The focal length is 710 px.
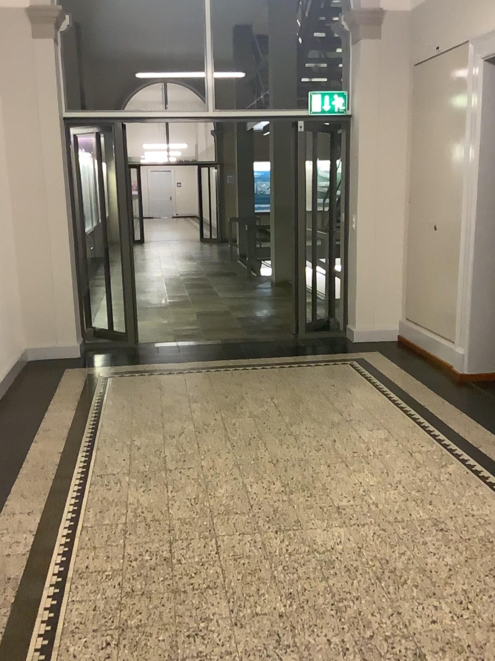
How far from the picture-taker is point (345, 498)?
138 inches

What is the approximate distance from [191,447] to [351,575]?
5.21 feet

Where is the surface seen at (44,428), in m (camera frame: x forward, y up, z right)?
(4.55, -0.62, -1.30)

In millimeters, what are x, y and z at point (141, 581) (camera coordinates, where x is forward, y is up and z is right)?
(2786, -987, -418)

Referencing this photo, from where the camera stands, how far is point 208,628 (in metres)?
2.49

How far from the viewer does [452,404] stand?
4959mm

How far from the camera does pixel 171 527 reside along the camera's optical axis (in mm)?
3215

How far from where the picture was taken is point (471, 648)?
2357 mm

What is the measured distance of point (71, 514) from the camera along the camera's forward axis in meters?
3.36

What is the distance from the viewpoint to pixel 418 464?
154 inches

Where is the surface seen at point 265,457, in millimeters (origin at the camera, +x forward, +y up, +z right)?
(4035, -725, 99)

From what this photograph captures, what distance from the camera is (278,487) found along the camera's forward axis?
3630 millimetres

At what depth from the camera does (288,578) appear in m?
2.80
